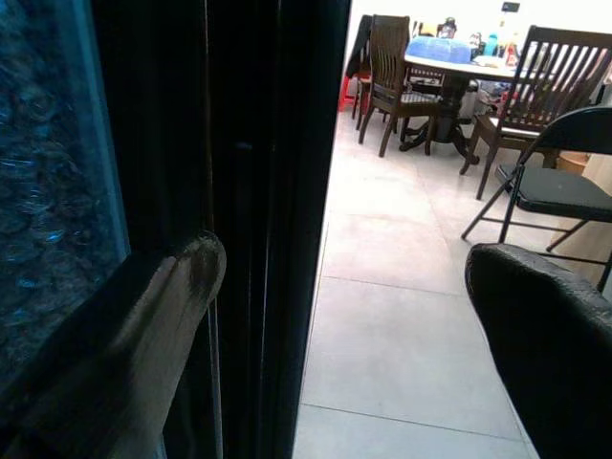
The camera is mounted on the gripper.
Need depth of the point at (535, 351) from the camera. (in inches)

3.0in.

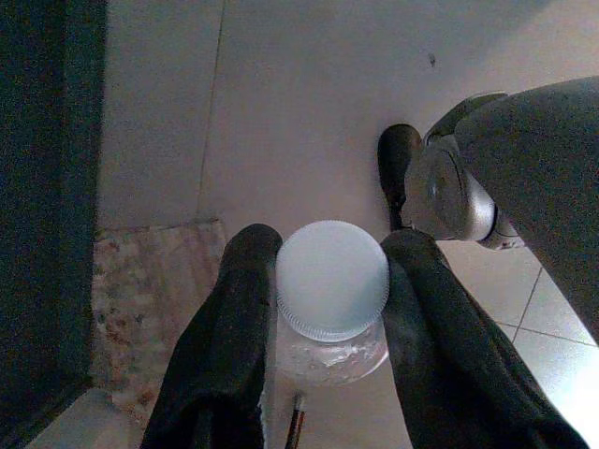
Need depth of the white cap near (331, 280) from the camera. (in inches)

3.4in.

